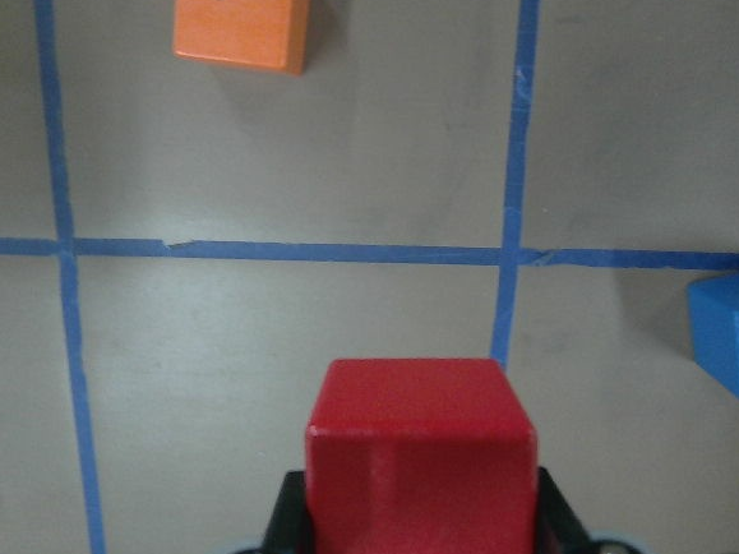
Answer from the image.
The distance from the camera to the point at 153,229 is 328 mm.
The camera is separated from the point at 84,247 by 332 mm.
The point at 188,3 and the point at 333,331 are 180 mm apart.
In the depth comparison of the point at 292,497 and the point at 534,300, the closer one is the point at 292,497.
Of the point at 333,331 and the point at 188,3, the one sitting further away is the point at 333,331.
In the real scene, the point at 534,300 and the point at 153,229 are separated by 215 mm, point to point.
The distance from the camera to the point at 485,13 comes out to 295 mm.
